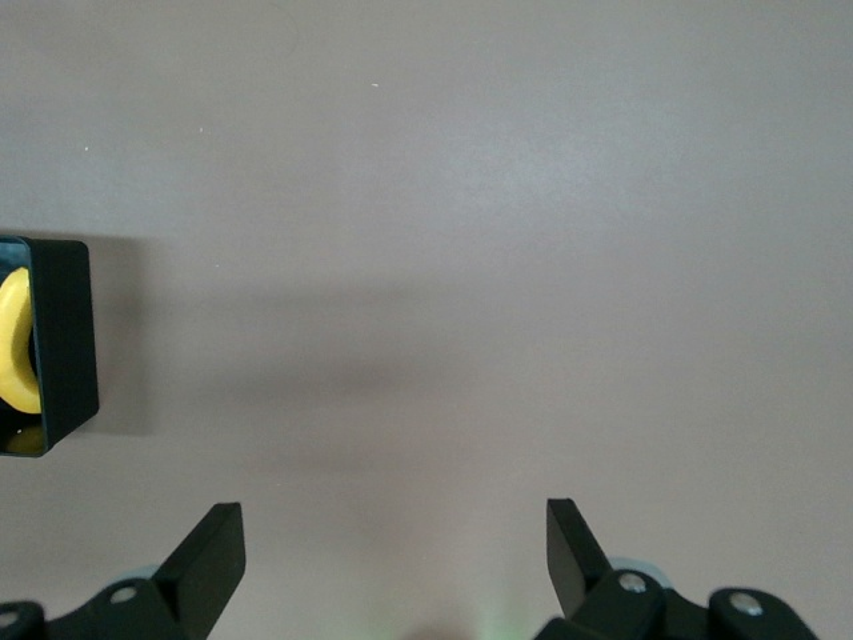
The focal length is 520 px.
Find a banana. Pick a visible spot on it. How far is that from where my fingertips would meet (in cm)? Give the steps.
Where the fingertips would meet: at (396, 510), depth ≈ 16.4 cm
Banana: at (19, 386), depth ≈ 57.3 cm
Forward = object depth - fingertip depth = 57.3 - 16.4 = 40.9 cm
Right of the fingertips ≈ -45.0 cm
Down from the fingertips ≈ 1.2 cm
Straight-line distance = √(forward² + right² + down²) = √(40.9² + (-45.0)² + 1.2²) = 60.8 cm
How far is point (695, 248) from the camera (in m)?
0.593
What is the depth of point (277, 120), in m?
0.586
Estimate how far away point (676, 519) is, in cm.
65.5
